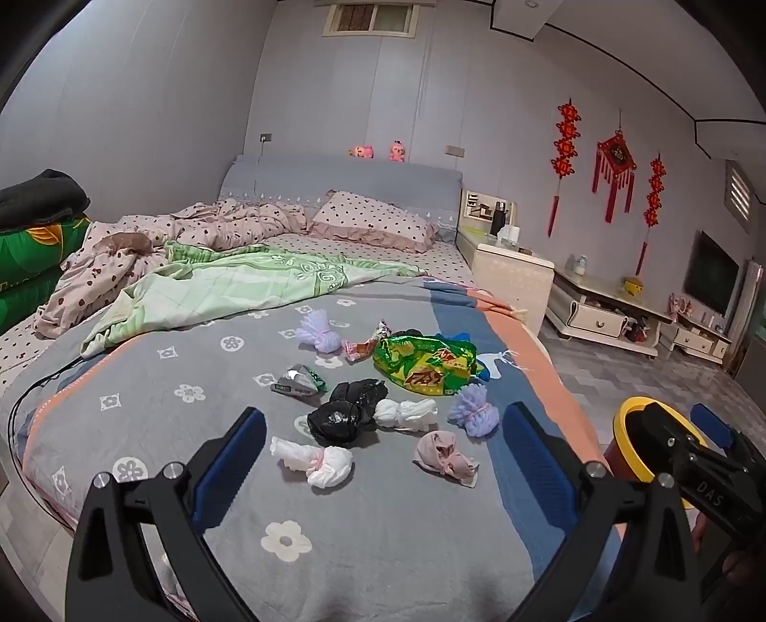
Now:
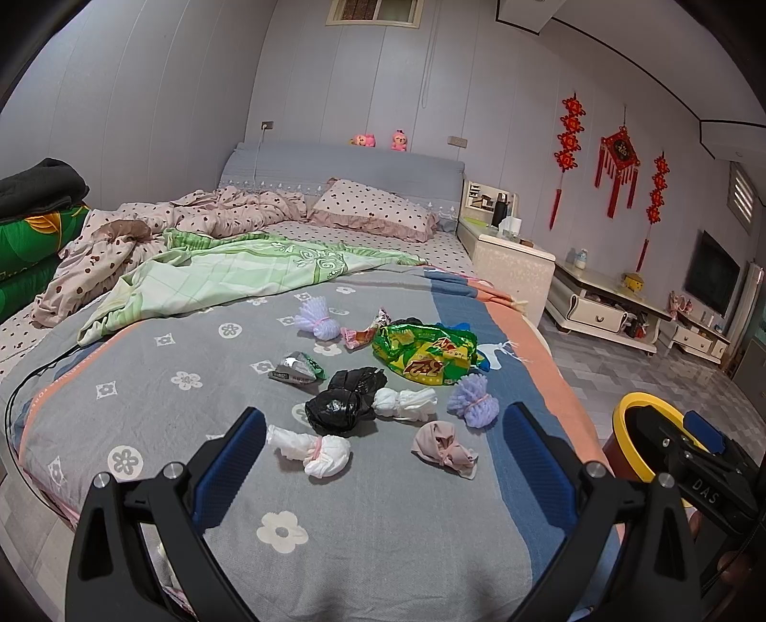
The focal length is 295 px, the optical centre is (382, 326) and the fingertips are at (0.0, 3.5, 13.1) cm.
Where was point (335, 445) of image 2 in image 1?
[337, 456]
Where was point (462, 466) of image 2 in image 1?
[463, 475]
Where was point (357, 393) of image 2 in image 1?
[358, 404]
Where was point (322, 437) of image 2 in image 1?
[324, 448]
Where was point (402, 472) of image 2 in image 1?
[404, 482]
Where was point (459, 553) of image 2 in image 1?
[462, 560]
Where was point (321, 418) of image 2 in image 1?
[324, 430]
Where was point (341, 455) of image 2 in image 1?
[343, 465]
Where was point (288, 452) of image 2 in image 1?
[291, 463]
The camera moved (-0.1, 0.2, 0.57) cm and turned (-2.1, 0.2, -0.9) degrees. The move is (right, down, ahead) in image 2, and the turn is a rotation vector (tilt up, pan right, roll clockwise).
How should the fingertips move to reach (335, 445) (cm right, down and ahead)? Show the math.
In image 1: (337, 456)
Lens distortion: small
Without the rotation = (337, 456) rotated by (2.1, -0.2, 0.9) degrees = (335, 443)
Parallax in y = 443 − 445 = -2 px, too small to triangulate
Depth by eye ≈ 26.8 cm
Right of the camera ≈ -4.6 cm
Down from the camera ≈ 11.6 cm
Offset = (right, down, depth) − fingertips = (-4.6, 11.6, 26.8) − (0.0, 3.5, 13.1) = (-4.6, 8.1, 13.7) cm
Between the fingers? no
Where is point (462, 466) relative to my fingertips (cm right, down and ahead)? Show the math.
In image 1: (463, 475)
Lens distortion: too large to triangulate
Depth by eye ≈ 28.3 cm
Right of the camera ≈ 8.5 cm
Down from the camera ≈ 15.0 cm
Offset = (right, down, depth) − fingertips = (8.5, 15.0, 28.3) − (0.0, 3.5, 13.1) = (8.5, 11.5, 15.2) cm
Between the fingers? no
